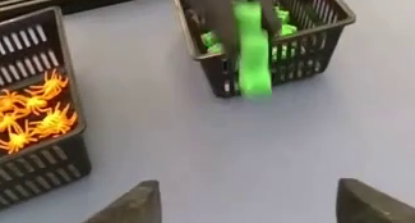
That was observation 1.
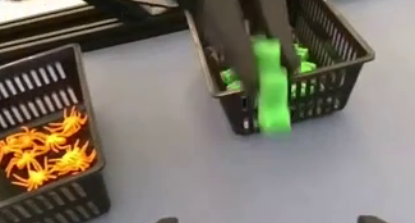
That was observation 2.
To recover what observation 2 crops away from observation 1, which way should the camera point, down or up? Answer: Down.
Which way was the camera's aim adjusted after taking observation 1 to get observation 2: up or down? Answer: Up.
